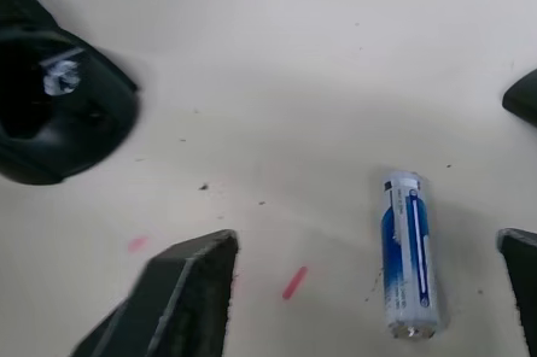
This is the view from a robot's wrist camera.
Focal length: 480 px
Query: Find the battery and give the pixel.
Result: <409, 252>
